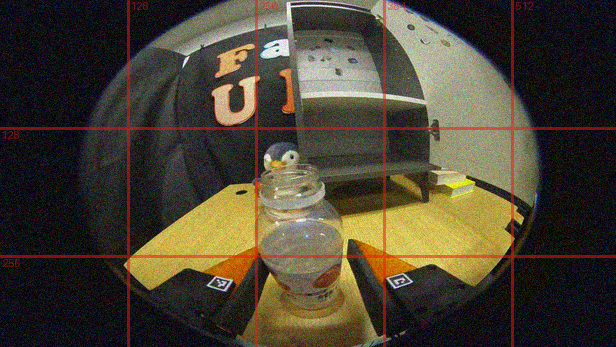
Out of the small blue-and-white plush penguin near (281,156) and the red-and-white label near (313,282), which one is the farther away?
The small blue-and-white plush penguin.
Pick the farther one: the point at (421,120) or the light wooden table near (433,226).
The point at (421,120).
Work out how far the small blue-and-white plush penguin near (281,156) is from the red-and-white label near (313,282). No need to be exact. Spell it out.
Thirty-one centimetres.
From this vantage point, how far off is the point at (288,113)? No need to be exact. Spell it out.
Seventy-one centimetres.
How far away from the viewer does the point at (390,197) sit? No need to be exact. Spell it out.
Forty-four centimetres.
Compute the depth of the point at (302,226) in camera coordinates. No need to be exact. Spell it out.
Ten centimetres.
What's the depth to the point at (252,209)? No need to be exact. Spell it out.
Forty-eight centimetres.
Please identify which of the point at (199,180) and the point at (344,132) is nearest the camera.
The point at (344,132).
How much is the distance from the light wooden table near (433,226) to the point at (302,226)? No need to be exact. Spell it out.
Thirty-five centimetres.
